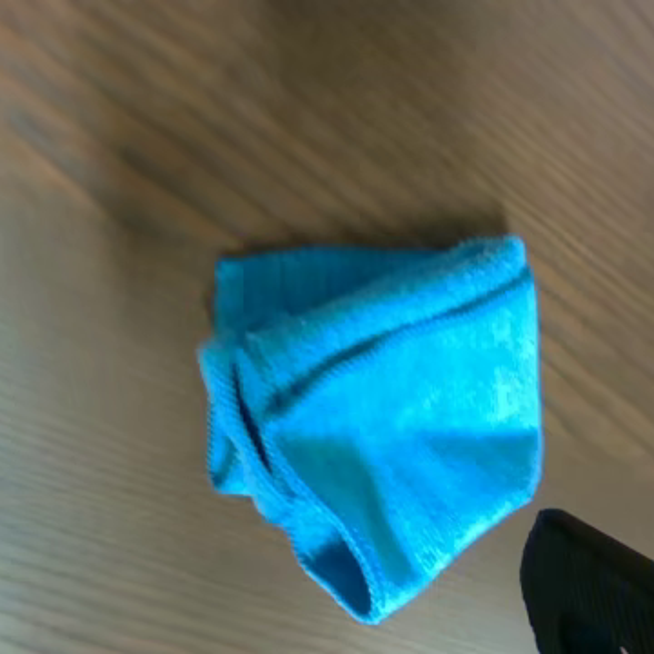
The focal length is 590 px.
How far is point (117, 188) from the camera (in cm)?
21.6
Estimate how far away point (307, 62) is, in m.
0.231
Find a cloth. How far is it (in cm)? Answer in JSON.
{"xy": [371, 351], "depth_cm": 21.0}
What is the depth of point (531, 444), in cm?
25.7
